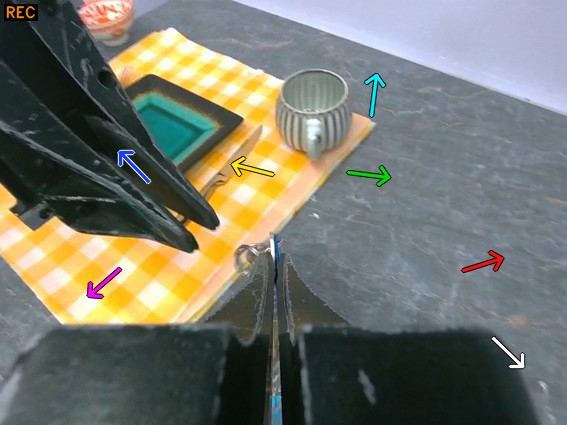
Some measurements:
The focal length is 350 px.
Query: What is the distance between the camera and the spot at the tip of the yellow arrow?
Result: Around 46.3 cm
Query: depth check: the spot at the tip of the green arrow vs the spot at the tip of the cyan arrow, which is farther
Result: The spot at the tip of the cyan arrow
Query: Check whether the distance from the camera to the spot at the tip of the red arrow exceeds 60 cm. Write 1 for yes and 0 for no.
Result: 0
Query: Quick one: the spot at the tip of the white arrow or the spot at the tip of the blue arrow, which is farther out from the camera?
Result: The spot at the tip of the white arrow
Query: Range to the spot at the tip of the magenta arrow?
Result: Around 36.8 cm
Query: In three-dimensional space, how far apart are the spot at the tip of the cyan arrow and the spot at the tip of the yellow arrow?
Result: Around 28.7 cm
